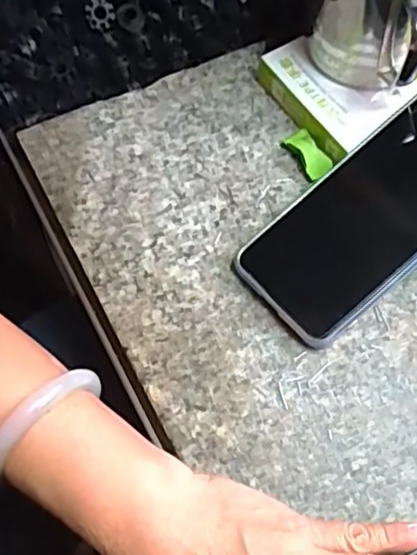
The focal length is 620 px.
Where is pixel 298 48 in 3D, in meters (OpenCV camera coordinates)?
(0.058, -0.143, 0.419)

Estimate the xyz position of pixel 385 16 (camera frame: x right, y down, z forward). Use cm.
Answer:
(9.8, -14.1, 36.0)

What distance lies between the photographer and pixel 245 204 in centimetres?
38.2

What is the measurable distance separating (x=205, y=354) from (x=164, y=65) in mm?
209

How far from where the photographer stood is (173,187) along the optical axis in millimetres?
390

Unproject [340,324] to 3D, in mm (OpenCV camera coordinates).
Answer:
(70, 25, 324)

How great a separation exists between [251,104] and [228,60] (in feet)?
0.126

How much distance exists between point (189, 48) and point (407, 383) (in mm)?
267

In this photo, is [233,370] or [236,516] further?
[233,370]

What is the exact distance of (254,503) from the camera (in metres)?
0.273

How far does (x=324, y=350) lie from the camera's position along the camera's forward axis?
332 millimetres

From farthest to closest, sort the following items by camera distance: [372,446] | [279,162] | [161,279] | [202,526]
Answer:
[279,162], [161,279], [372,446], [202,526]

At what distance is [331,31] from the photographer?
1.292 ft

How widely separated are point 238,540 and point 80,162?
0.824 ft

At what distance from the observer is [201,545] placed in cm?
25.4

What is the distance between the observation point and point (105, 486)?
26.3 centimetres

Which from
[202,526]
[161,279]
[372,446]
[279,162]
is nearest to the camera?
[202,526]

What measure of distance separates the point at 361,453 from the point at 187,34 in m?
0.298

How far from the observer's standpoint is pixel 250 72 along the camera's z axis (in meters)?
0.436

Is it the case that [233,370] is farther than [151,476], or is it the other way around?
[233,370]

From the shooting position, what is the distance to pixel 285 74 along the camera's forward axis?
40.6 centimetres

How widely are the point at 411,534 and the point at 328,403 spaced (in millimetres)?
80
